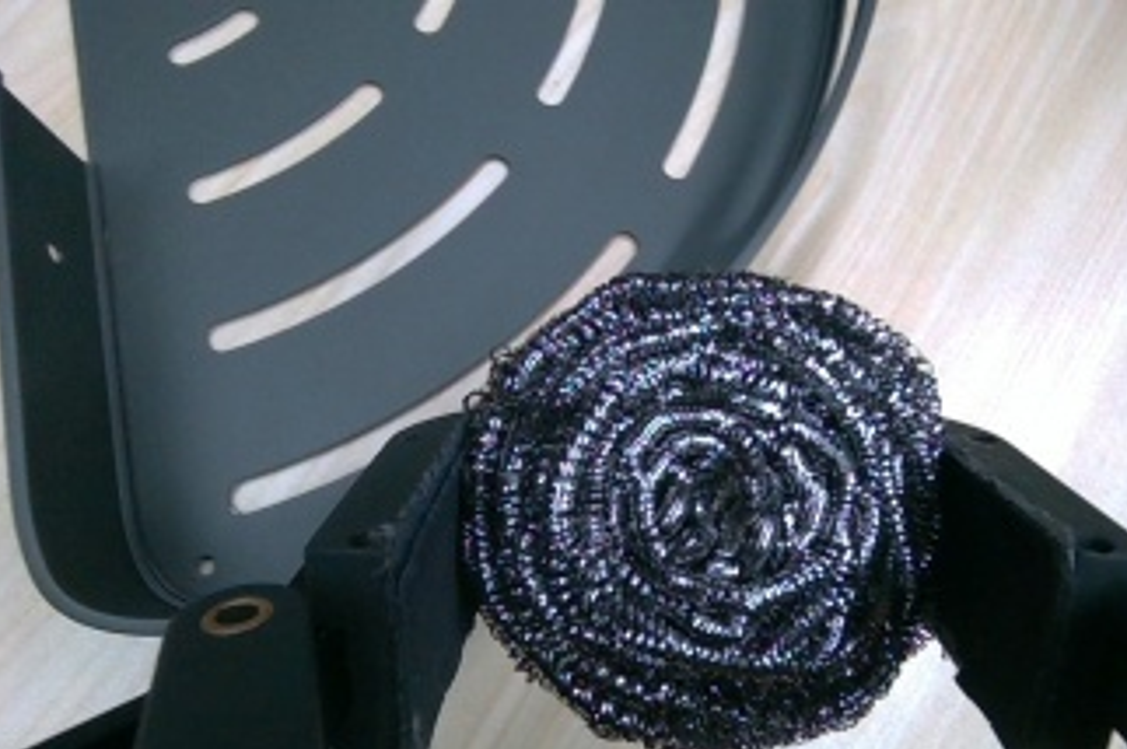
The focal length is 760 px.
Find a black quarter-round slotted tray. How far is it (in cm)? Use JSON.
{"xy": [162, 411], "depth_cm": 18.1}
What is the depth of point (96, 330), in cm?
17.9
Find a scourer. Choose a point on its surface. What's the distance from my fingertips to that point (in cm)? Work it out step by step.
Where the fingertips would meet: at (688, 470), depth ≈ 11.4 cm
Scourer: at (708, 421), depth ≈ 8.5 cm
Forward = object depth − fingertip depth = 8.5 − 11.4 = -2.9 cm
Right of the fingertips ≈ 0.0 cm
Down from the fingertips ≈ -0.7 cm
Straight-line distance = √(forward² + right² + down²) = √((-2.9)² + 0.0² + (-0.7)²) = 3.0 cm
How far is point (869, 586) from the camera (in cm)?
8.5
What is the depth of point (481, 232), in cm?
19.8
